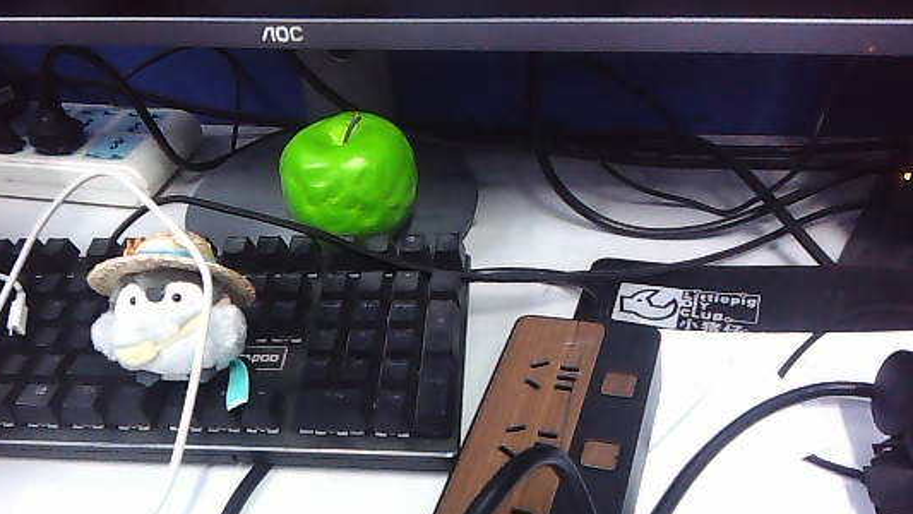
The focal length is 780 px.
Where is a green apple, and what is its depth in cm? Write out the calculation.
Pixel: (348, 165)
Opposite edges: (281, 173), (417, 173)
Apparent size = 417 - 281 = 136 px
True size ≈ 7.8 cm
Distance from the camera = focal length · true size / apparent size = 780 · 7.8 / 136 = 44.7 cm
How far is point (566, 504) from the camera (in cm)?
30.5
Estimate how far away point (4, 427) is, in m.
0.381
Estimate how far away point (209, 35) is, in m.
0.429
